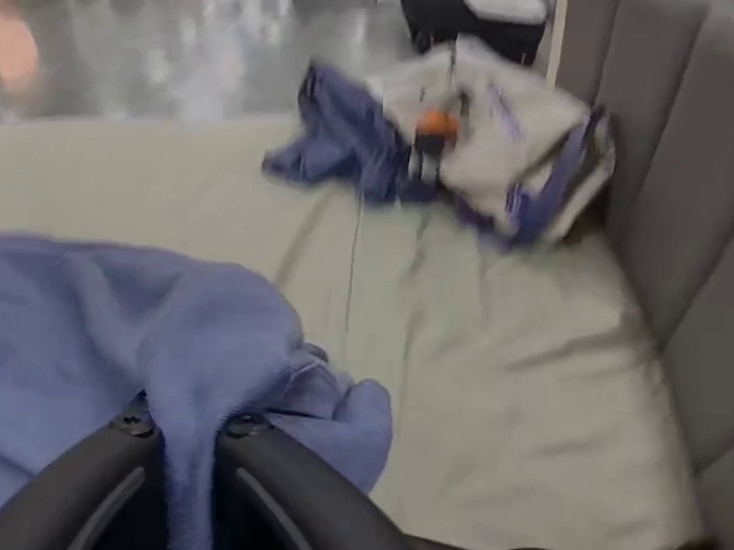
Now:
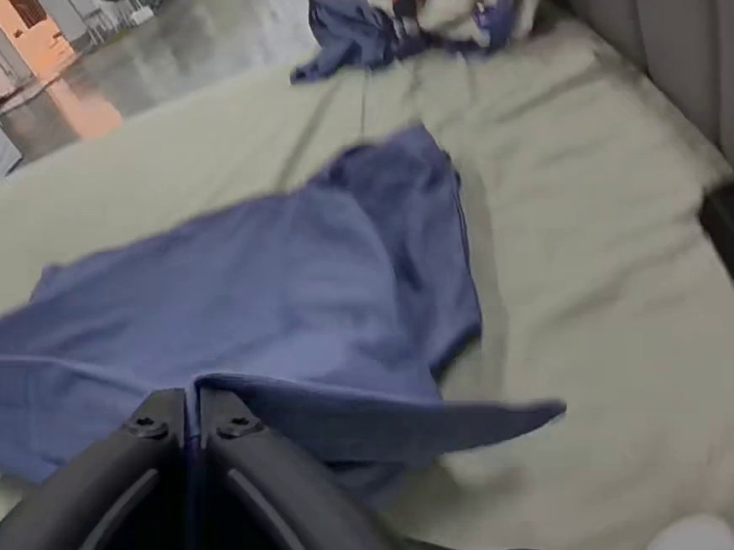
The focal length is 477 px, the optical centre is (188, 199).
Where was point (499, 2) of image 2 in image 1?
[543, 194]
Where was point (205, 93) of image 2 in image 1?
[150, 127]
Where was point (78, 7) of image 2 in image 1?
out of view
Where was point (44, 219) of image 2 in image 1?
out of view
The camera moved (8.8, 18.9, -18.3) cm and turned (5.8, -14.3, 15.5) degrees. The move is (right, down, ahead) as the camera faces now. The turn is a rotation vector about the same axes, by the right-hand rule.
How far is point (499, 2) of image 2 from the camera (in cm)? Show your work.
Same point in image 1: (543, 194)
Lens distortion: too large to triangulate
Depth ≈ 55.5 cm
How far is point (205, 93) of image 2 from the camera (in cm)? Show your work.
Same point in image 1: (150, 127)
Lens distortion: small
Corrected for the turn = (150, 127) rotated by (-5.8, 14.3, -15.5) degrees = (257, 172)
Shift in y = 172 - 93 = 79 px
Pixels from centre = 172 - 199 = -27 px
Depth = (focal length × move down - pixels from centre × move ahead) / shift = (477 × 18.9 - (-27) × (-18.3)) / 79 = (9015.3 - 494.1) / 79 = 8521.2 / 79 = 107.9 cm
